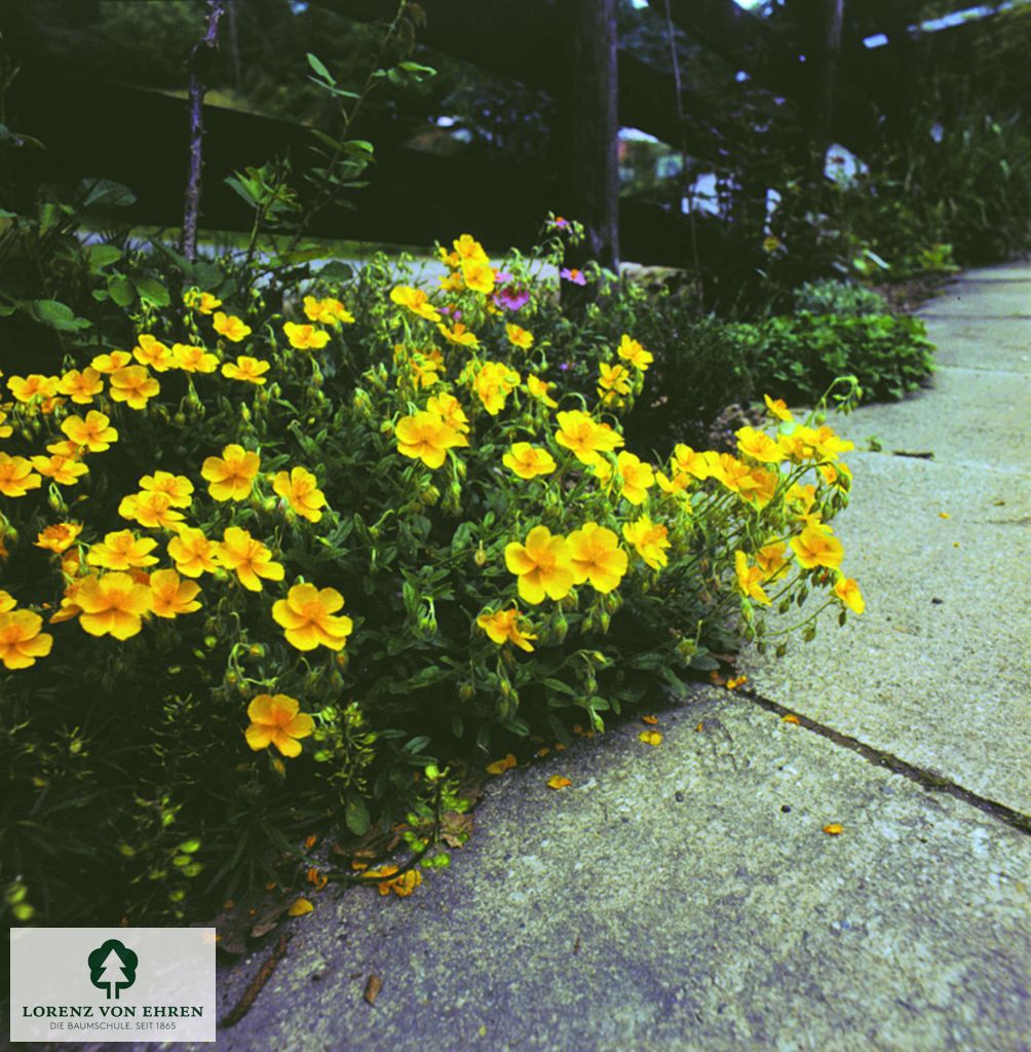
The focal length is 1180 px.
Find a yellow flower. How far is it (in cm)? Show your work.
Pixel: (312, 617)
Endpoints: (273, 603), (349, 634)
Size in the image = sqrt((349 - 273)^2 + (634 - 603)^2) = 82 px
Real size ≈ 2.9 cm
Distance = focal length * real size / size in the image = 1180 * 2.9 / 82 = 41.7 cm
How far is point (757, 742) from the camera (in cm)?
49.5
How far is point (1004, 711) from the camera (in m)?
0.502
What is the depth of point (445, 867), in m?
0.443
